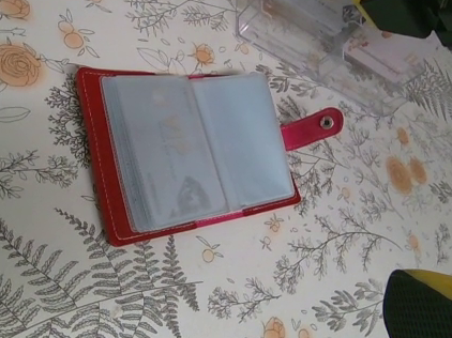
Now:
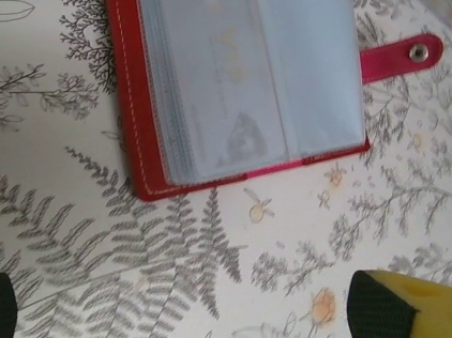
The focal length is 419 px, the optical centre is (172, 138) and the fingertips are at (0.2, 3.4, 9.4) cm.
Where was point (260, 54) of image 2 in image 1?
[200, 132]
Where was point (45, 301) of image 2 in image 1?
[42, 324]
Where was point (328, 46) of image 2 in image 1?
[253, 123]
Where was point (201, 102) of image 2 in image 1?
[155, 170]
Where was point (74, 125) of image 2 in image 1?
[61, 192]
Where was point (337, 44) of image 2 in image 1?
[261, 121]
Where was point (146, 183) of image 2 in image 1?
[116, 232]
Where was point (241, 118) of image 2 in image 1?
[187, 180]
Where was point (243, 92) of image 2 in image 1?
[188, 161]
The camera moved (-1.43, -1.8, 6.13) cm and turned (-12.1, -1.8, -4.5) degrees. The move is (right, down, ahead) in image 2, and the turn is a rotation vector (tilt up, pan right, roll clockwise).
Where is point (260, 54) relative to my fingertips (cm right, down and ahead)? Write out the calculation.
Same point in image 1: (200, 132)
Lens distortion: small
Without the rotation = (200, 132) rotated by (12.1, 1.8, 4.5) degrees = (218, 45)
Parallax in x = 218 - 260 = -42 px
Pixels from centre = 218 - 172 = 46 px
Depth = (focal length × move right - pixels from centre × move ahead) / parallax = (419 × (-1.43) - 46 × 6.13) / (-42) = (-599.17 - 281.98) / (-42) = -881.15 / (-42) = 21.0 cm
Right of the camera = (x - centre x) × depth / focal length = (260 - 172) × 21.0 / 419 = 4.4 cm
Down from the camera = (y - centre y) × depth / focal length = (54 - 138) × 21.0 / 419 = -4.2 cm
From the fingertips = (right, down, depth) - fingertips = (4.4, -4.2, 21.0) - (0.2, 3.4, 9.4) = (4.2, -7.6, 11.6) cm
Between the fingers? no
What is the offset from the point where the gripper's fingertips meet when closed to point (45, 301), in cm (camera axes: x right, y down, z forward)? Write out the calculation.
Same point in image 1: (42, 324)
Lens distortion: small
Without the rotation = (42, 324) rotated by (12.1, 1.8, 4.5) degrees = (54, 216)
Parallax in y = 216 - 301 = -85 px
Pixels from centre = 216 - 138 = 78 px
Depth = (focal length × move down - pixels from centre × move ahead) / parallax = (419 × (-1.8) - 78 × 6.13) / (-85) = (-754.2 - 478.14) / (-85) = -1232.34 / (-85) = 14.5 cm
Right of the camera = (x - centre x) × depth / focal length = (45 - 172) × 14.5 / 419 = -4.4 cm
Down from the camera = (y - centre y) × depth / focal length = (301 - 138) × 14.5 / 419 = 5.6 cm
From the fingertips = (right, down, depth) - fingertips = (-4.4, 5.6, 14.5) - (0.2, 3.4, 9.4) = (-4.6, 2.2, 5.1) cm
Between the fingers? no
